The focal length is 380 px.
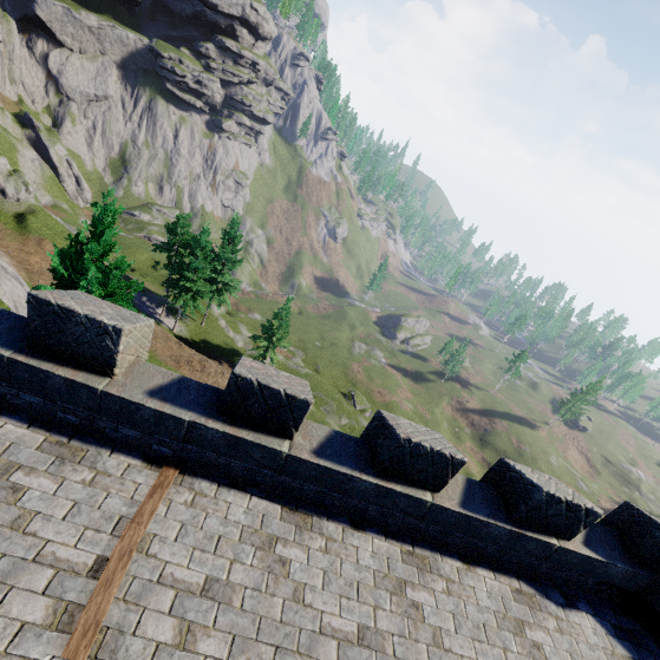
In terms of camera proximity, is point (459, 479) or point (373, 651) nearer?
point (373, 651)

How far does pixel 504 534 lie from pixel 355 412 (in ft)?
152

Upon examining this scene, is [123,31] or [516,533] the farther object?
[123,31]

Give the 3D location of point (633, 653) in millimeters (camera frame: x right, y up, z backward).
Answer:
(5612, -6004, -6867)

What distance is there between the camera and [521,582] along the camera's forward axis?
7149mm

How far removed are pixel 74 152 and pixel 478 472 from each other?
85412 millimetres

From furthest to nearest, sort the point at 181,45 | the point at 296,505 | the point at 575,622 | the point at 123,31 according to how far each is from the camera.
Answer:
the point at 181,45 > the point at 123,31 > the point at 575,622 > the point at 296,505

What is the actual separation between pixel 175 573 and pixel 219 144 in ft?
290

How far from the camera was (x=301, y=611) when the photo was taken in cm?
512

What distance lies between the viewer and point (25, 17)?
5929 cm

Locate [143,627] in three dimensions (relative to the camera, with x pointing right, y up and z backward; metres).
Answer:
(-2.19, -3.50, -4.26)

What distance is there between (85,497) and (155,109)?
277ft

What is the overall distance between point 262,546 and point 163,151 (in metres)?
83.2

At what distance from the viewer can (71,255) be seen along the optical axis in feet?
42.5

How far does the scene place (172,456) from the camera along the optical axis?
610cm

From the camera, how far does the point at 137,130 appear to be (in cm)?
7059

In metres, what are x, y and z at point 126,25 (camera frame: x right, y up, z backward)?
(-36.07, 53.81, -68.50)

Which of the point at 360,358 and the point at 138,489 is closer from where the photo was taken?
the point at 138,489

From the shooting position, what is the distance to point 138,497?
17.9 ft

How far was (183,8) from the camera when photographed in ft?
225

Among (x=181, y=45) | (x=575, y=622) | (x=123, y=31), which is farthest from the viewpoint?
(x=181, y=45)

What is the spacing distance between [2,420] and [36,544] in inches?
84.9

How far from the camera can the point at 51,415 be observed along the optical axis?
581 centimetres
